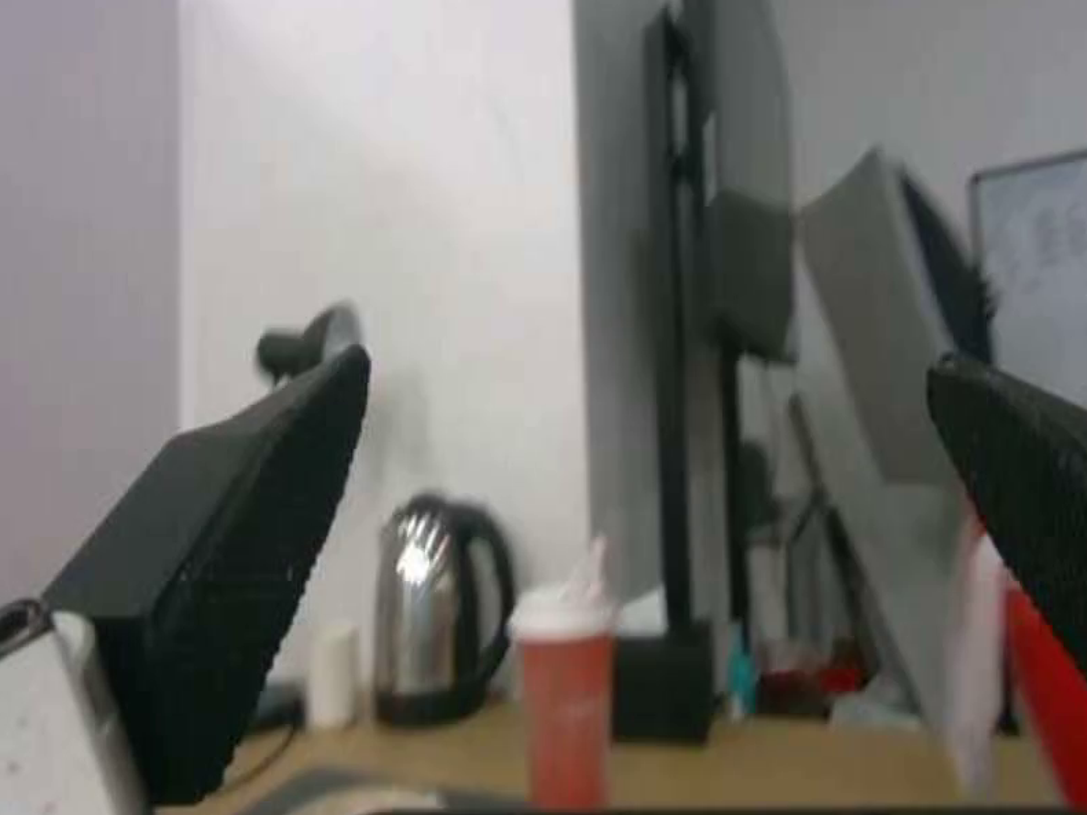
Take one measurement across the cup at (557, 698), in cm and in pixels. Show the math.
True size ≈ 7.0 cm
Opposite edges: (523, 697), (610, 700)
Size in pixels = √((610 - 523)² + (700 - 697)²) = 87 px
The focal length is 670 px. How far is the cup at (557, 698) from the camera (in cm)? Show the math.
Depth = focal length × true size / size in pixels = 670 × 7.0 / 87 = 53.9 cm
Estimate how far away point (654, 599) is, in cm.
90.6
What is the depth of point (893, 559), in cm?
297.8
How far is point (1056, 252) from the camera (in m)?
2.317
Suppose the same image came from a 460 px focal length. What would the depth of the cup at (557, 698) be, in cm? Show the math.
Depth = focal length × true size / size in pixels = 460 × 7.0 / 87 = 37.0 cm
